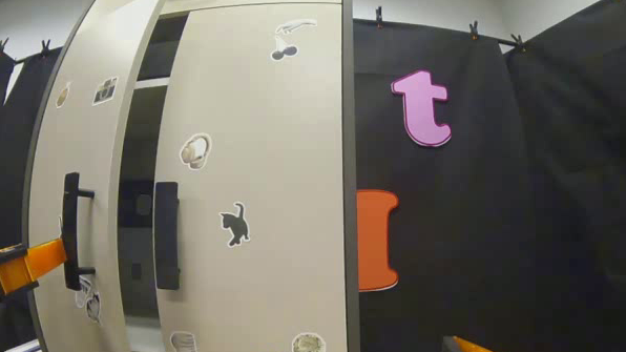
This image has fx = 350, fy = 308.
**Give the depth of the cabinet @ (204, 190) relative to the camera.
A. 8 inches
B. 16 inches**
B

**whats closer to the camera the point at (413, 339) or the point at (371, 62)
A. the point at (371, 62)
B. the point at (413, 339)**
B

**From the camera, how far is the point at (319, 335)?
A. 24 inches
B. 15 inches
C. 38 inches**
B

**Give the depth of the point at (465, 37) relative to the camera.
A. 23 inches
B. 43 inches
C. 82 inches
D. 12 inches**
B

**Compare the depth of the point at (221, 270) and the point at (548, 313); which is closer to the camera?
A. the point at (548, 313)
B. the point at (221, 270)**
B

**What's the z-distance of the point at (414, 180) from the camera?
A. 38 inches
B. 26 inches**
A

